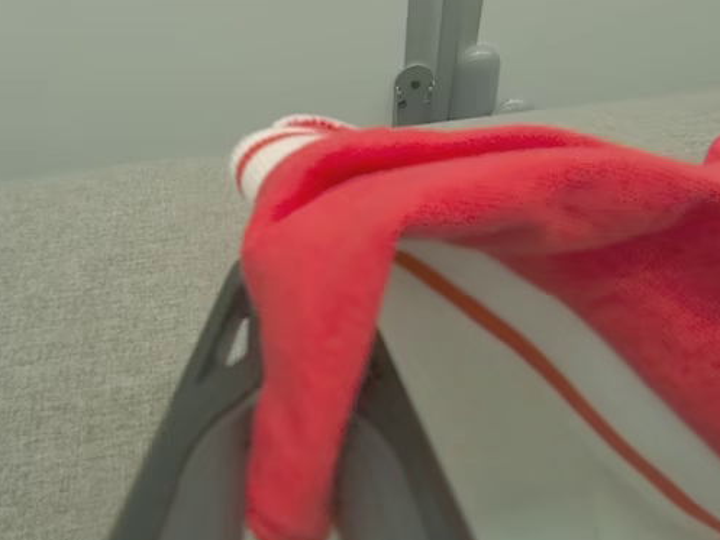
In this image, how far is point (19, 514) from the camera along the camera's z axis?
159 mm

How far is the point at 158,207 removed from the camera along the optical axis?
0.779ft

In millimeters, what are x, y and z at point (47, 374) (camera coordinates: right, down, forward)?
(-85, 29, 186)

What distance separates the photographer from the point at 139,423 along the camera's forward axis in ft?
0.581

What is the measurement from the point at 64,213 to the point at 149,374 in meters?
0.081

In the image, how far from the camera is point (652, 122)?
278 millimetres

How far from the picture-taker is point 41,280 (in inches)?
8.33

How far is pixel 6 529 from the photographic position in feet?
0.513

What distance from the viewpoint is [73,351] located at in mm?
192

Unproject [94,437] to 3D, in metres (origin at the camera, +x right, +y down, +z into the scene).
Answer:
(-0.067, 0.043, 0.174)

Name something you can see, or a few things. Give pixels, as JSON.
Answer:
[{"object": "red cloth", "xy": [645, 317]}]

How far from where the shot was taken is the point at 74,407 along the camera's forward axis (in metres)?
0.180
